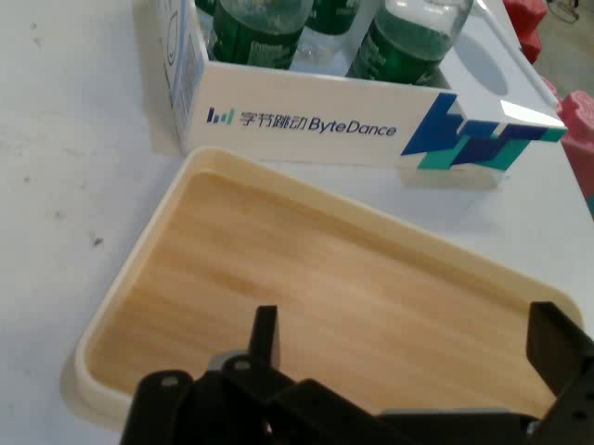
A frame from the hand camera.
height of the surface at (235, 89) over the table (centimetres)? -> 6.5 cm.
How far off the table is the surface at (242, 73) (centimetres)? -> 7.8 cm.
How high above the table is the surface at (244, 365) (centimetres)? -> 17.4 cm.
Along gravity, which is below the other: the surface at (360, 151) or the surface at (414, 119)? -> The surface at (360, 151).
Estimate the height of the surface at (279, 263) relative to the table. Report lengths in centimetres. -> 0.0 cm.
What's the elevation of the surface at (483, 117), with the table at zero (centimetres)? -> 7.9 cm.
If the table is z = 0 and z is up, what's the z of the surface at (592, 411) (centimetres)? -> 20.6 cm.
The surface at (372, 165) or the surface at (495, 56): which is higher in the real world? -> The surface at (495, 56).
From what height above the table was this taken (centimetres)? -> 29.1 cm.
